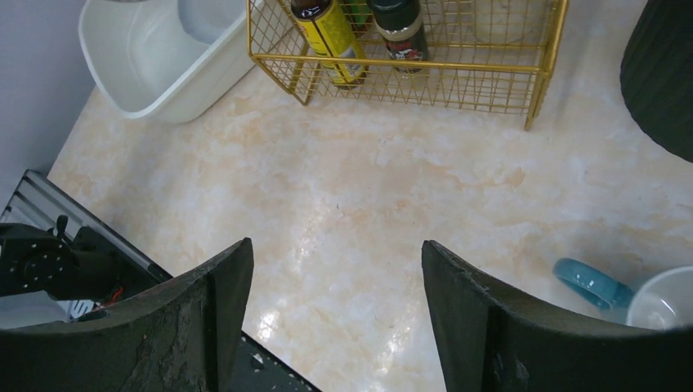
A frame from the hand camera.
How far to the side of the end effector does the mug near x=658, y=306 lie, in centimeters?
right by 25
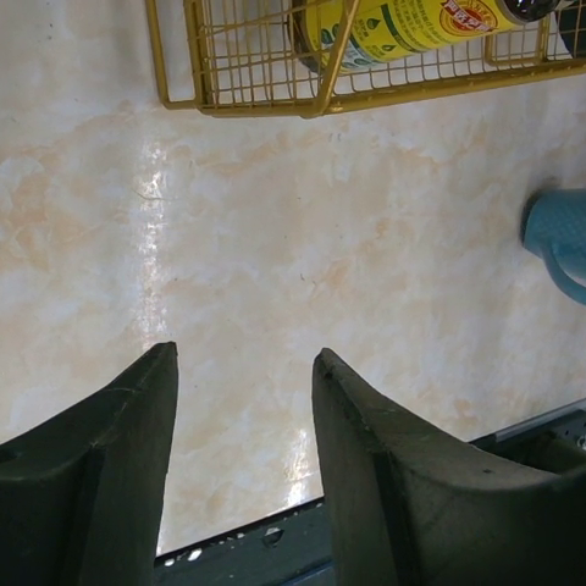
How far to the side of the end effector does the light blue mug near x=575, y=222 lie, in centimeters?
right by 27
